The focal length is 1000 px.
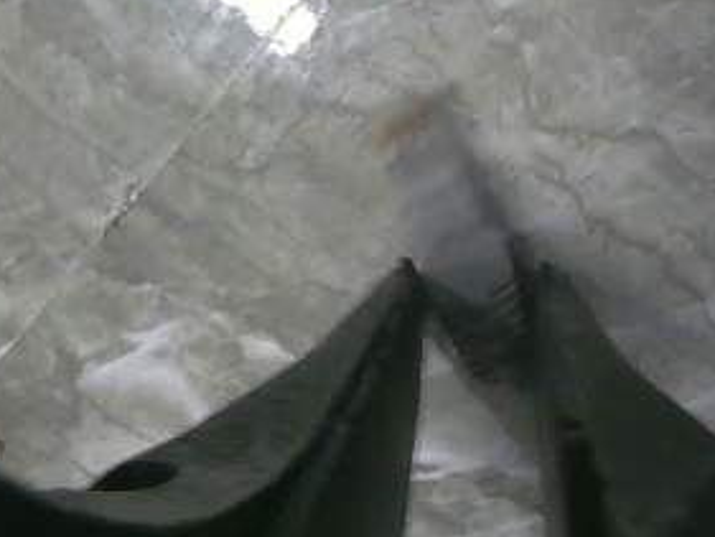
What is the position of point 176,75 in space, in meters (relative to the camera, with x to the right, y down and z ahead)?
(-0.026, -0.029, 0.151)

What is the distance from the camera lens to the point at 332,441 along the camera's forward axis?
88 millimetres

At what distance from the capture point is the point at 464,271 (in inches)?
5.96

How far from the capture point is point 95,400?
17.9 cm

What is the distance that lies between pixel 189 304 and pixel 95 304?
0.016 metres

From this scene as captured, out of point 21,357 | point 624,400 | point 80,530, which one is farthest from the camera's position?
point 21,357

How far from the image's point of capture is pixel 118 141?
15.8 centimetres

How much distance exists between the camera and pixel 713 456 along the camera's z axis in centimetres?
8.0

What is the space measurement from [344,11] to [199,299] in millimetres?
53

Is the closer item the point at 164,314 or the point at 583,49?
the point at 583,49

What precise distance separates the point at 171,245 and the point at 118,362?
24mm

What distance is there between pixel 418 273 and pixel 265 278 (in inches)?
1.08

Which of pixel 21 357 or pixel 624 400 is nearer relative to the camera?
pixel 624 400

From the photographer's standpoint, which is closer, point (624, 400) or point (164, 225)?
point (624, 400)

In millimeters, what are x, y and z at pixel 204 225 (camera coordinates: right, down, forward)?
(-23, -7, 160)

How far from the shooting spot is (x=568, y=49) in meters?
0.134

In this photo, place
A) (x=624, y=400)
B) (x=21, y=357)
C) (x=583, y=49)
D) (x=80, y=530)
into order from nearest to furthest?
(x=80, y=530) → (x=624, y=400) → (x=583, y=49) → (x=21, y=357)

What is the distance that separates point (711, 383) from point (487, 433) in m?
0.036

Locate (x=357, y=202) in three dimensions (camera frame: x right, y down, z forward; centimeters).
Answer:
(0.0, -1.0, 15.2)

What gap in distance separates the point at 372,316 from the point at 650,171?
0.152 ft

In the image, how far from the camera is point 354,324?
0.123 m

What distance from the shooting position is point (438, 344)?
15.8cm

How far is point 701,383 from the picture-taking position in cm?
14.9
